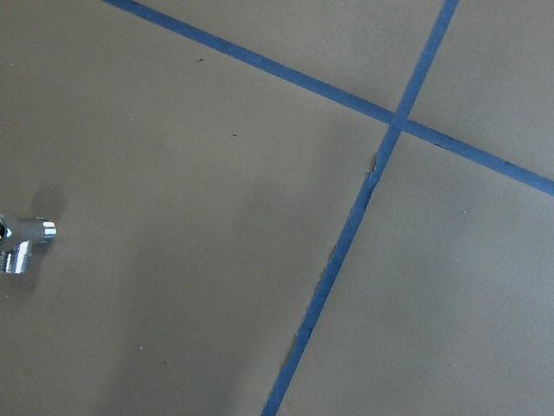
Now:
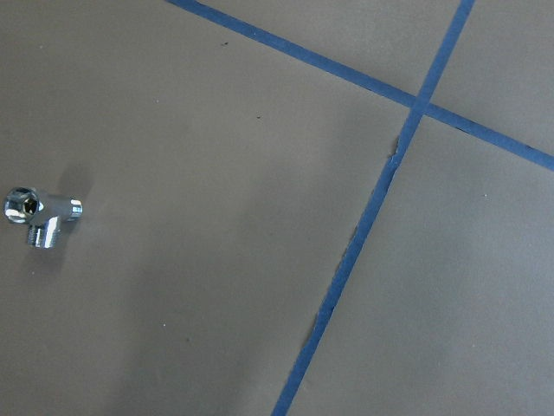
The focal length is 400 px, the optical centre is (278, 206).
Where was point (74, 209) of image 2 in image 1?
[46, 231]
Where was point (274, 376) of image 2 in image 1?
[253, 398]
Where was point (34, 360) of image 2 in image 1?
[8, 385]
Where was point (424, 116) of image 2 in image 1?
[402, 132]
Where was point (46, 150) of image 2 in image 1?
[18, 170]
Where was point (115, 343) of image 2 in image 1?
[91, 367]
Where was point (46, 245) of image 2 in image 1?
[17, 271]
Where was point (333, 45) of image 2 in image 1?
[310, 61]
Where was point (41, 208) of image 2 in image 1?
[9, 234]
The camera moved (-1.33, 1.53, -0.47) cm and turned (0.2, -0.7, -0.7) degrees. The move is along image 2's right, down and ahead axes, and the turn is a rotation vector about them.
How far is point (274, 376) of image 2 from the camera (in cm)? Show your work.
In image 1: (253, 398)
Lens distortion: small
With the camera's turn undone = (253, 398) rotated by (-0.2, 0.7, 0.7) degrees = (256, 399)
Shift in y = 399 - 376 = 23 px
Pixels from centre = 399 - 206 = 193 px
Depth = (focal length * move down - pixels from centre * move ahead) / shift = (400 * 1.53 - 193 * (-0.47)) / 23 = (612 - (-90.71)) / 23 = 702.71 / 23 = 30.6 cm
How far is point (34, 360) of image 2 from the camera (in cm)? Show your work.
In image 1: (8, 385)
Lens distortion: small
With the camera's turn undone = (8, 385) rotated by (-0.2, 0.7, 0.7) degrees = (12, 382)
Shift in x = 12 - 34 = -22 px
Pixels from centre = 12 - 278 = -266 px
Depth = (focal length * move right - pixels from centre * move ahead) / shift = (400 * (-1.33) - (-266) * (-0.47)) / (-22) = (-532 - 125.02) / (-22) = -657.02 / (-22) = 29.9 cm
